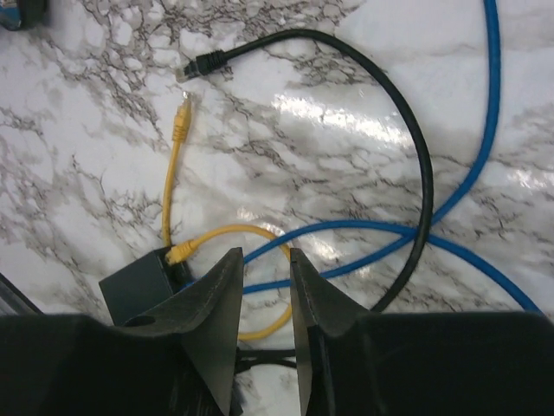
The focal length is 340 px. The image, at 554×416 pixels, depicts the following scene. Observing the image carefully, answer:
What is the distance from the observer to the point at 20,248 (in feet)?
1.471

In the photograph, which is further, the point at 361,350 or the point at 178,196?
the point at 178,196

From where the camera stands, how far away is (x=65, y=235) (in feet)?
1.304

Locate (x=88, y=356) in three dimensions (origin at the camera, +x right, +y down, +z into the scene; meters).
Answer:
(-0.021, 0.016, 0.036)

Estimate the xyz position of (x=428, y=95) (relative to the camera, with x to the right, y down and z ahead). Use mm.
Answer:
(91, -70, 206)

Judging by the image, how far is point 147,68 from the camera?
12.19 inches

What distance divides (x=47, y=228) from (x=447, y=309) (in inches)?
17.42

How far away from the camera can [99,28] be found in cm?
33.3

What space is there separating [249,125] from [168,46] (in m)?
0.111

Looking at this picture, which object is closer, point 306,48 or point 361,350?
point 361,350

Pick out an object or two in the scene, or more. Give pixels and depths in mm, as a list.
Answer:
- free plug [199, 62]: 257 mm
- yellow plug [177, 253]: 287 mm

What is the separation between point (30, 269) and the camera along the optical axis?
442 millimetres

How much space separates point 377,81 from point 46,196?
400 millimetres

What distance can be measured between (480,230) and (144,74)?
302mm

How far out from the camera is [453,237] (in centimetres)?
20.8

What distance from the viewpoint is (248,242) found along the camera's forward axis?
0.278 m

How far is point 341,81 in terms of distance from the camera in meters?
0.230

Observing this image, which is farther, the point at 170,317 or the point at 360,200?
the point at 360,200
